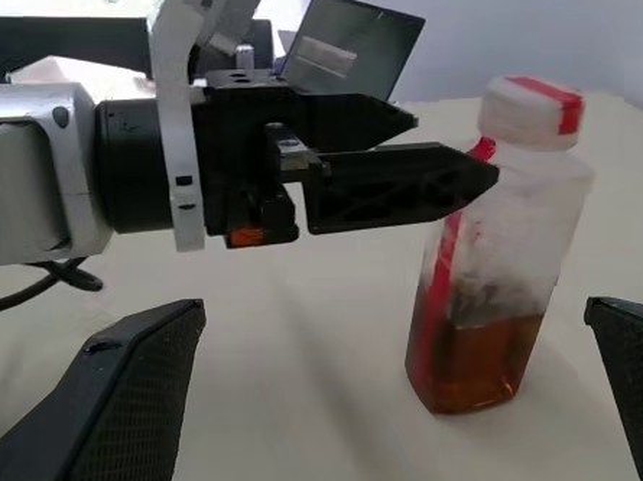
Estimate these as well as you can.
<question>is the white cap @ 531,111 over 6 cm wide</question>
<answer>no</answer>
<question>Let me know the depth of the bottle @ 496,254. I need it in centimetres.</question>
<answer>about 23.0 cm</answer>
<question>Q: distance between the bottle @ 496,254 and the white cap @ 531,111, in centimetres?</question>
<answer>about 5.8 cm</answer>
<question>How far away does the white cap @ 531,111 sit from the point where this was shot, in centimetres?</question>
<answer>about 20.0 cm</answer>
